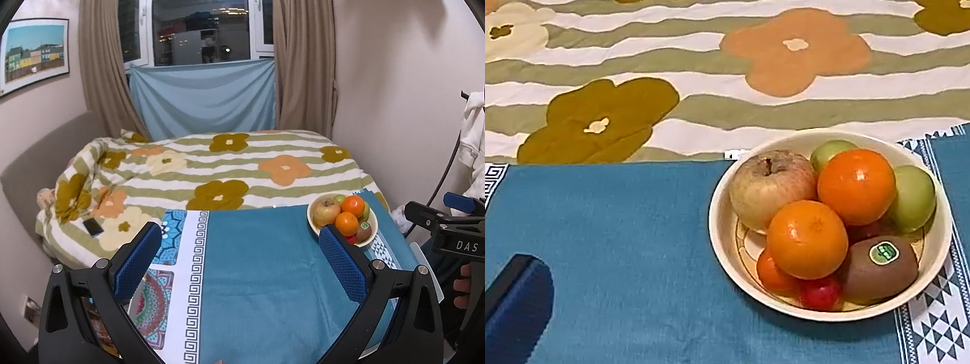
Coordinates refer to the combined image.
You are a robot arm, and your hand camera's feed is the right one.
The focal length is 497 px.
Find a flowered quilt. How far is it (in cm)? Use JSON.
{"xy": [678, 54], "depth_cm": 97.7}
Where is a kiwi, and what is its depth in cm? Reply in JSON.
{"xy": [880, 267], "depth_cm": 34.7}
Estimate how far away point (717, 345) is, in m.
0.350
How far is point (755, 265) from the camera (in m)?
0.397
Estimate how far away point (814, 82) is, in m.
0.899
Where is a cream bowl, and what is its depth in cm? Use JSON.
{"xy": [929, 269], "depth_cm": 34.9}
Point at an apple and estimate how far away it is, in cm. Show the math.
Position in the image: (772, 188)
Edge pixels: (735, 212), (808, 158)
Size in the image = sqrt((808 - 735)^2 + (212 - 158)^2) = 91 px
Physical size: about 7.2 cm
Depth = focal length * physical size / size in the image = 497 * 7.2 / 91 = 39.3 cm
